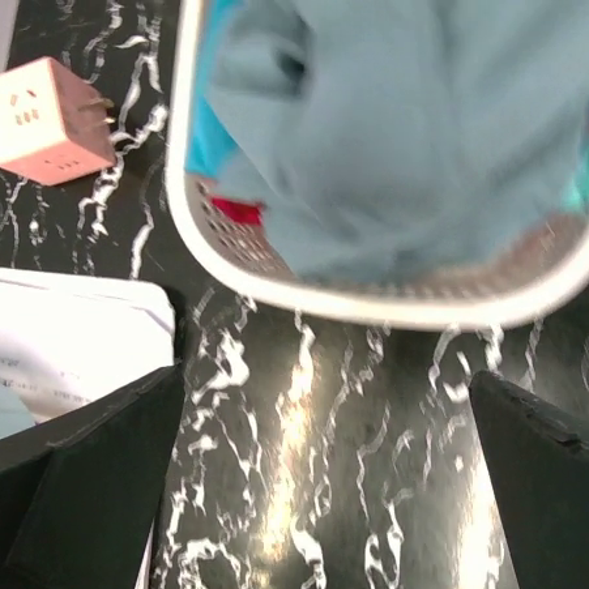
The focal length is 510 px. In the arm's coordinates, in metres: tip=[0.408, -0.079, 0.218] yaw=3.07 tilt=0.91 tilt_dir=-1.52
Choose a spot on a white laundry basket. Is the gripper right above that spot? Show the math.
White laundry basket: at (528, 286)
Going straight down, the gripper lands at: (376, 358)
Error right in the picture ≈ 0.082 m
Error up in the picture ≈ 0.041 m
Picture right, in the arm's axes = (cos(yaw), sin(yaw)) = (cos(3.07), sin(3.07)) = (-0.997, 0.072)
Picture up, in the arm's axes = (-sin(yaw), cos(yaw)) = (-0.072, -0.997)
Move = error right × picture right + error up × picture up = 0.082 × (-0.997, 0.072) + 0.041 × (-0.072, -0.997) = (-0.085, -0.035) m
New position = tip + move = (0.408, -0.079) + (-0.085, -0.035) = (0.323, -0.114) m
Length of the move = √((-0.085)² + (-0.035)²) = 0.092 m
Lined up (within 0.02 m)? 0.092 ≥ 0.02, so no
